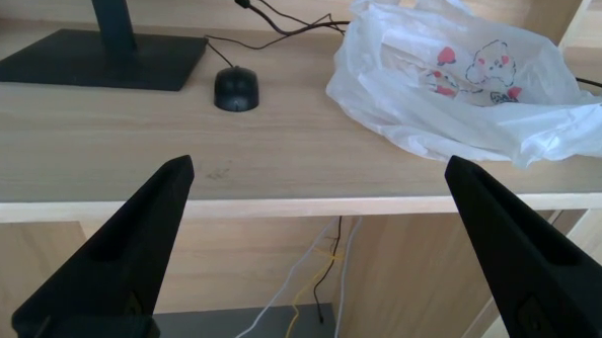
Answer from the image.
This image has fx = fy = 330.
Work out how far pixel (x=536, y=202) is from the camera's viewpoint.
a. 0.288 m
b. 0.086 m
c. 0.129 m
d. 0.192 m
a

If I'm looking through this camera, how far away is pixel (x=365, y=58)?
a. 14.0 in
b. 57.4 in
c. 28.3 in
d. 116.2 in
a

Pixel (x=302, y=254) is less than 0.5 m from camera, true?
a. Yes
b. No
b

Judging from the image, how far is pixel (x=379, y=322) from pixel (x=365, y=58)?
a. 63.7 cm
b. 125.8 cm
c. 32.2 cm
a

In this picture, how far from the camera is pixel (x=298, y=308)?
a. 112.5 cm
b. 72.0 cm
a

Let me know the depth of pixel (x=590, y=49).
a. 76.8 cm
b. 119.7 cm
a

